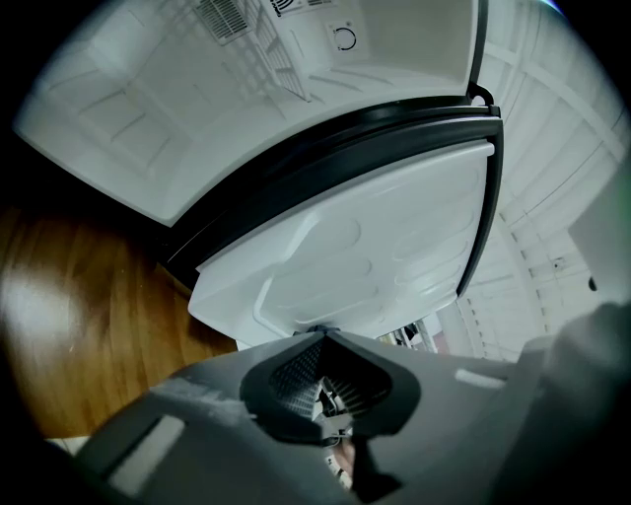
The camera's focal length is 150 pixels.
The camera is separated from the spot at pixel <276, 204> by 118 mm.
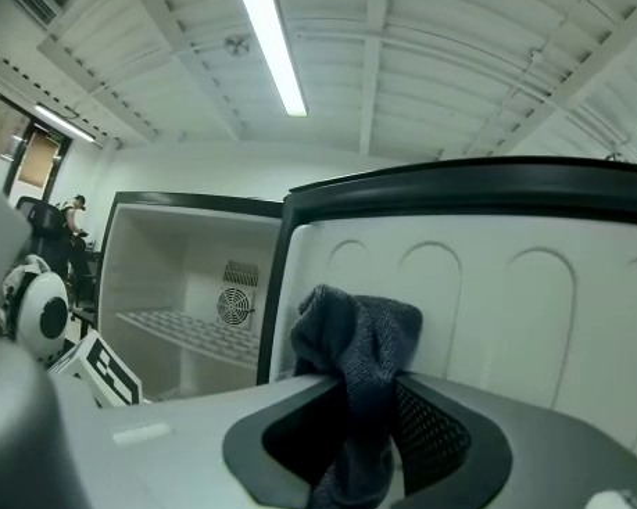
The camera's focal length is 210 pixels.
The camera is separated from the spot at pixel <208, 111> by 2378 mm.
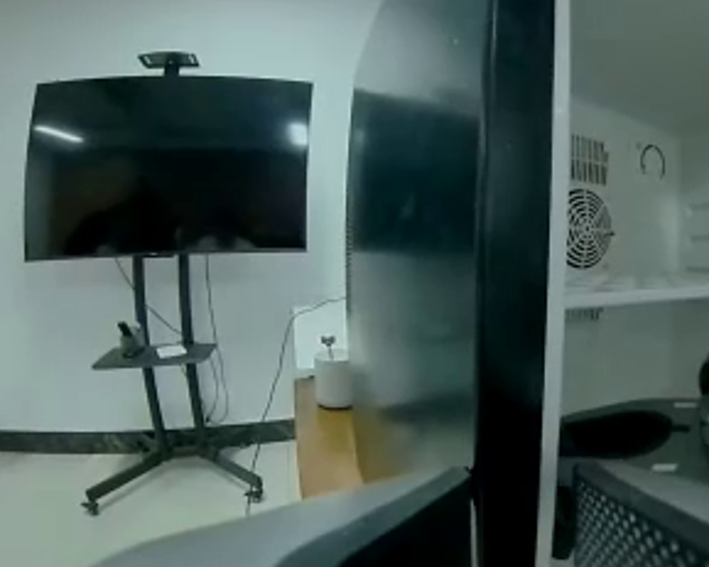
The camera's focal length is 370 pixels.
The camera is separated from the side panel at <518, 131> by 91 mm.
